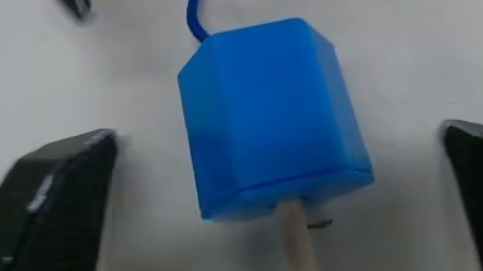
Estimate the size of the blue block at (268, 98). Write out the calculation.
Actual size ~ 3.2 cm
Opposite edges: (254, 27), (288, 198)
Size in pixels = sqrt((288 - 254)**2 + (198 - 27)**2) = 174 px
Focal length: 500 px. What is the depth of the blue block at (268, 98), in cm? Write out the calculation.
Distance from the camera = focal length * actual size / size in pixels = 500 * 3.2 / 174 = 9.2 cm
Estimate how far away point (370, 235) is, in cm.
9.6
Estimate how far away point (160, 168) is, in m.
0.103
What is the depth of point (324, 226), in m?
0.098
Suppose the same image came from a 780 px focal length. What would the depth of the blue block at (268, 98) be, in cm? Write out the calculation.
Distance from the camera = focal length * actual size / size in pixels = 780 * 3.2 / 174 = 14.3 cm
